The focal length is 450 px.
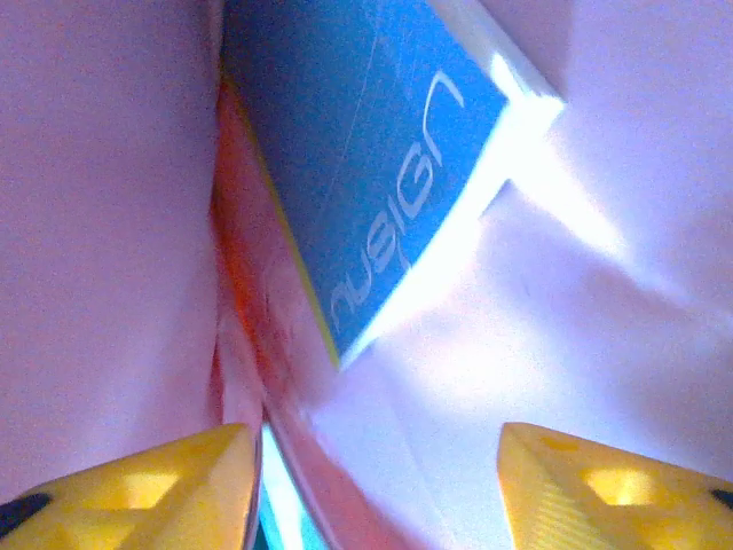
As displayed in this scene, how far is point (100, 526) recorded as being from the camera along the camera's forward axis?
58mm

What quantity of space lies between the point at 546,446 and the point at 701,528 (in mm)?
24

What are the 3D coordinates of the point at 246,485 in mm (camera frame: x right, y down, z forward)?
(-25, 42, 91)

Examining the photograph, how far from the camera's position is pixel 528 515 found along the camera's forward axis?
78 mm

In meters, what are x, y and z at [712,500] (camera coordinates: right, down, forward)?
(0.047, 0.030, 0.060)

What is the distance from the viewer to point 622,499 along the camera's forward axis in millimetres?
72

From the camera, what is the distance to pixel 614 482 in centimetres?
7.1

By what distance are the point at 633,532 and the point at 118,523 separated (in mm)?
65

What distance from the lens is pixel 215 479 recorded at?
0.243 ft

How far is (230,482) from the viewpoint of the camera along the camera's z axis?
0.265ft

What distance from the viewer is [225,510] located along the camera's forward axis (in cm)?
7.8

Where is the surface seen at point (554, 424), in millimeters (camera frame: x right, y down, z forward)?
(63, 49, 151)

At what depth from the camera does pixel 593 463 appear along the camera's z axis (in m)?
0.07

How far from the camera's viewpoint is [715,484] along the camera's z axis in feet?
0.21
